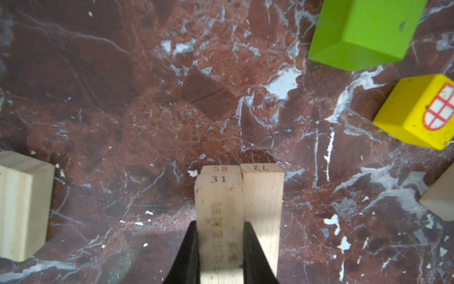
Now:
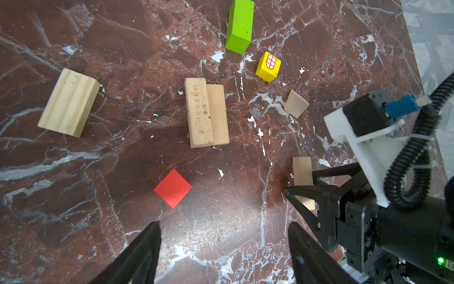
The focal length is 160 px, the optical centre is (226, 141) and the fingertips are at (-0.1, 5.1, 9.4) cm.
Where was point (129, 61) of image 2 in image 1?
[95, 116]
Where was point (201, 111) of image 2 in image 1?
[224, 255]
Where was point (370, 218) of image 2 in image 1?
out of view
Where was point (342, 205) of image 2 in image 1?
out of view
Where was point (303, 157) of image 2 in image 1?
out of view
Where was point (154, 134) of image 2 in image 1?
[148, 241]
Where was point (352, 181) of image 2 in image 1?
out of view
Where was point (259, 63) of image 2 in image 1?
[395, 101]
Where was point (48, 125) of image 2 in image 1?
out of view
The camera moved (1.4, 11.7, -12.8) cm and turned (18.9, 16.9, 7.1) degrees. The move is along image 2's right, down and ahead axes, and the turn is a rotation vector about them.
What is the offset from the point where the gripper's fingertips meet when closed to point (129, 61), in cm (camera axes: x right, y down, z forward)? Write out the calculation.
Same point in image 1: (95, 116)
Lens distortion: small
Without the rotation = (95, 116) rotated by (-18.9, -16.9, -7.1) degrees = (-18, 198)
Parallax in x = -18 - 129 = -147 px
Pixels from centre = -18 - 226 = -244 px
Depth = (focal length * move right - pixels from centre * move ahead) / parallax = (160 * 1.4 - (-244) * (-12.8)) / (-147) = (224 - 3123.2) / (-147) = -2899.2 / (-147) = 19.7 cm
Right of the camera ≈ -11.9 cm
Down from the camera ≈ -9.2 cm
From the fingertips = (right, down, depth) - fingertips = (-11.9, -9.2, 19.7) - (-0.1, 5.1, 9.4) = (-11.8, -14.3, 10.3) cm
If I closed now, would that point be between the fingertips? no
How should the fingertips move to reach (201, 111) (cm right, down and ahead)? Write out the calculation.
Same point in image 1: (224, 255)
Lens distortion: small
Without the rotation = (224, 255) rotated by (-18.9, -16.9, -7.1) degrees = (189, 376)
Parallax in y = 376 - 111 = 265 px
Pixels from centre = 376 - 141 = 235 px
Depth = (focal length * move down - pixels from centre * move ahead) / parallax = (160 * 11.7 - 235 * (-12.8)) / 265 = (1872 - (-3008)) / 265 = 4880 / 265 = 18.4 cm
Right of the camera ≈ -2.9 cm
Down from the camera ≈ -3.3 cm
From the fingertips = (right, down, depth) - fingertips = (-2.9, -3.3, 18.4) - (-0.1, 5.1, 9.4) = (-2.8, -8.4, 9.0) cm
If I closed now, would that point be between the fingertips? no
